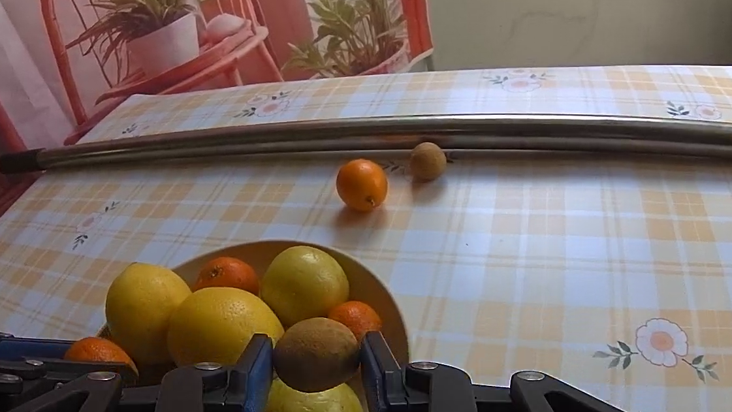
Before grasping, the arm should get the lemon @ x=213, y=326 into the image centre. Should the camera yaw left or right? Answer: left
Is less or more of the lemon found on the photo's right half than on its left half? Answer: less
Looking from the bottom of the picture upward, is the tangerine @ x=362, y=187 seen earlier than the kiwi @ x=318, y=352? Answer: no
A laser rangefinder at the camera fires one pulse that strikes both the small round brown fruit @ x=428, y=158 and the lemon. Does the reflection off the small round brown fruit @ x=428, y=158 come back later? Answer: yes
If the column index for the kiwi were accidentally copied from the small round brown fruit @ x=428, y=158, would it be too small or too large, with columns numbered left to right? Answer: too large
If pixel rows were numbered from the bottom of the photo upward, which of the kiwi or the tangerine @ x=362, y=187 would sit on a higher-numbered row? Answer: the tangerine
